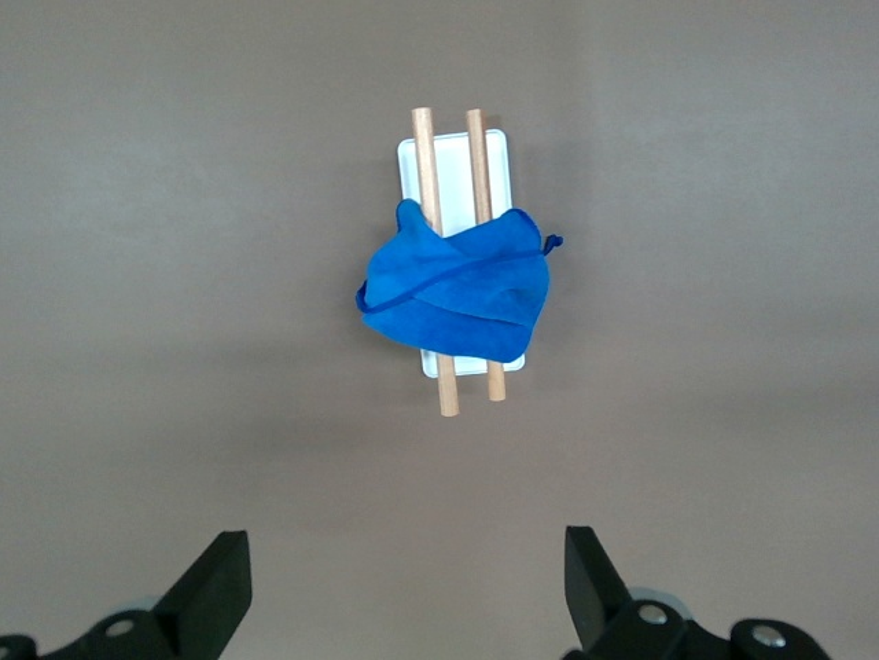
> Give the two-axis move, ignoring depth, that centers the gripper on the towel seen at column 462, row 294. Give it in centimetres.
2.4 to the right, 7.2 up
> If we only count the gripper's forward direction, how far is the towel from the fingertips? Give it in centimetres.
24.1
